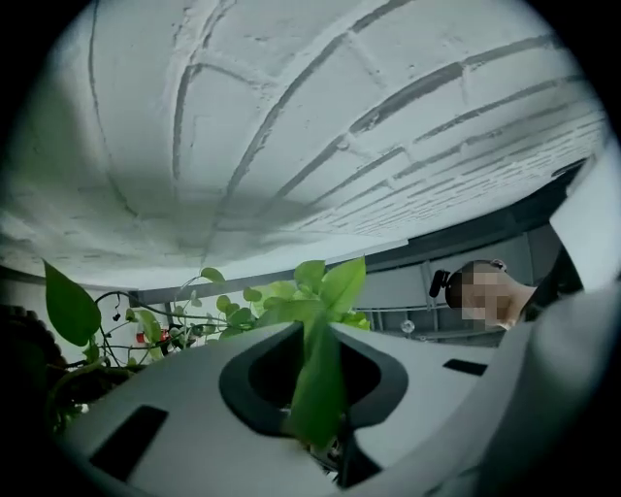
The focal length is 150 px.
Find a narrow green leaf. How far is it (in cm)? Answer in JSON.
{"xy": [309, 273], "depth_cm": 51.2}
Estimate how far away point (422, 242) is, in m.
1.829
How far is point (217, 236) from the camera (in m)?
0.300
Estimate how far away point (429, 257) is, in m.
1.606
